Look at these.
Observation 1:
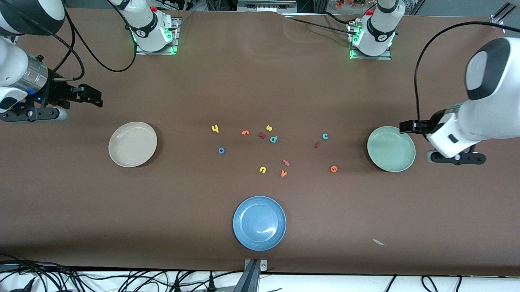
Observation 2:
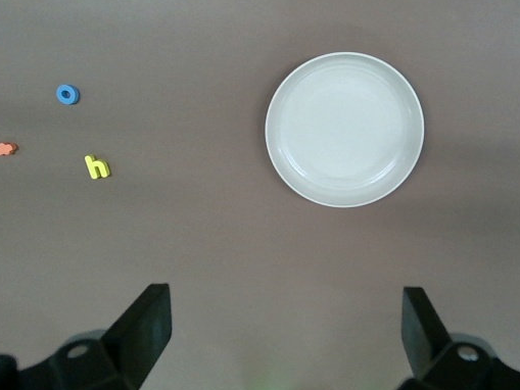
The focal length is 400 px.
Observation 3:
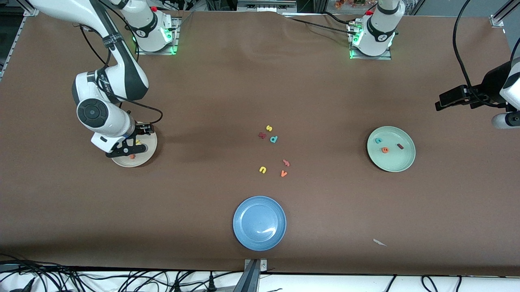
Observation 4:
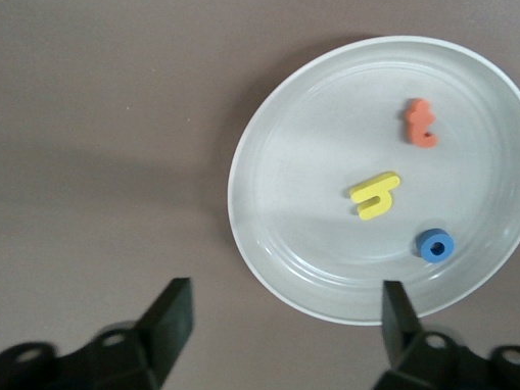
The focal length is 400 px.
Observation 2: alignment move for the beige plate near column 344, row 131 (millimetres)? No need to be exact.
Right: 51 millimetres, then up: 45 millimetres.
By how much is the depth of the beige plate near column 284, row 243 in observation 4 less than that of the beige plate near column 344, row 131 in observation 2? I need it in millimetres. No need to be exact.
246 millimetres.
